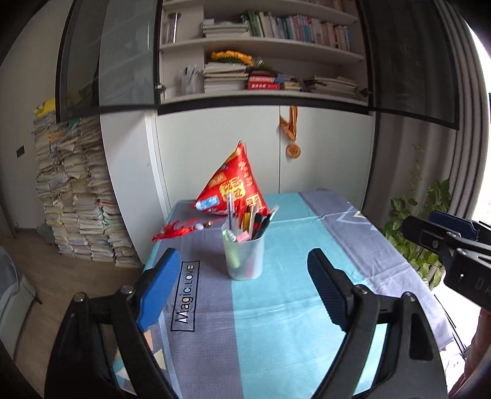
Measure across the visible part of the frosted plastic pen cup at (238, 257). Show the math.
Actual size ≈ 6.5 cm
Edge pixels: (225, 257), (263, 257)
Size in the image = 263 − 225 = 38 px
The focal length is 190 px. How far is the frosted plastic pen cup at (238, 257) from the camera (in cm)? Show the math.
Distance from the camera = focal length × actual size ÷ size in the image = 190 × 6.5 ÷ 38 = 32.5 cm
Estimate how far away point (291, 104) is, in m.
0.716
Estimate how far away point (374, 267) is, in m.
0.314
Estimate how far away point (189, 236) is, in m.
0.447
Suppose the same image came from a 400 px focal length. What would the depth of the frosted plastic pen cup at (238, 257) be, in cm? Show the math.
Distance from the camera = focal length × actual size ÷ size in the image = 400 × 6.5 ÷ 38 = 68.4 cm
